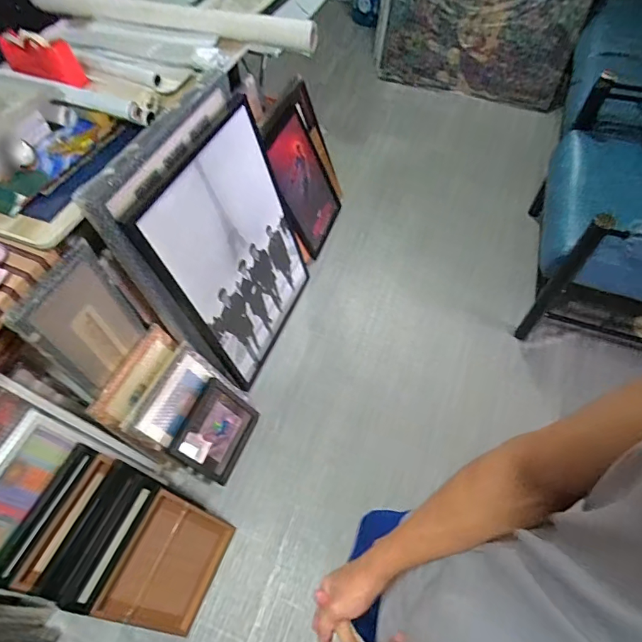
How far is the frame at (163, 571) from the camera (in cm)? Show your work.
Opposite edges: (199, 507), (135, 626)
Physical span ~ 34.4 cm
Span in pixels = sqrt((199 - 135)**2 + (626 - 507)**2) = 135 px
Focal length ~ 430 px
Depth = focal length * physical span / span in pixels = 430 * 34.4 / 135 = 109.6 cm
